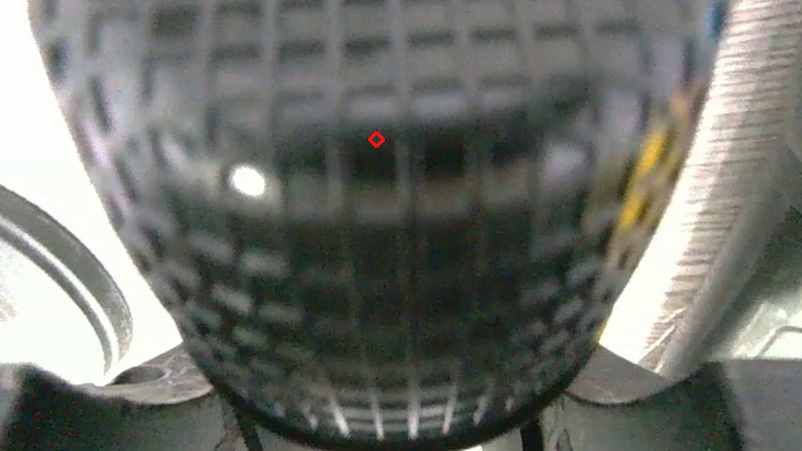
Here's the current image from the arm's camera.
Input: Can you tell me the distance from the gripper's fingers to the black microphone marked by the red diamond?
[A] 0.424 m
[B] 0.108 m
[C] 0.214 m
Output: [B] 0.108 m
